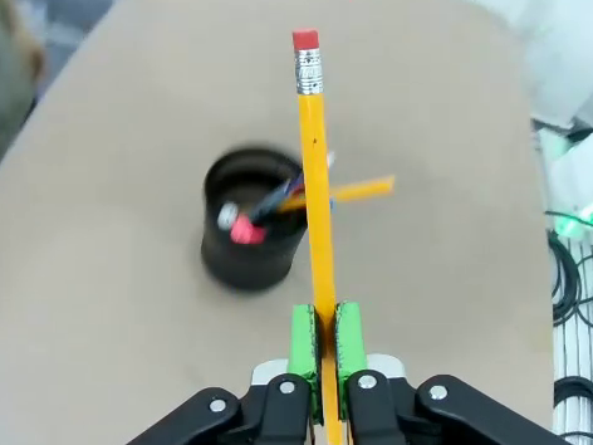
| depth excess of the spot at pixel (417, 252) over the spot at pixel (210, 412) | 34cm |
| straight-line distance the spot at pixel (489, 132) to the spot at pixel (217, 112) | 34cm |
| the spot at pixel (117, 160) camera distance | 42cm |
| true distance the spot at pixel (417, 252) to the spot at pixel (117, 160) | 31cm |
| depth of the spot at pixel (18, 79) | 60cm |
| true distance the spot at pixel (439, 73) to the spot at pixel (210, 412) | 58cm |
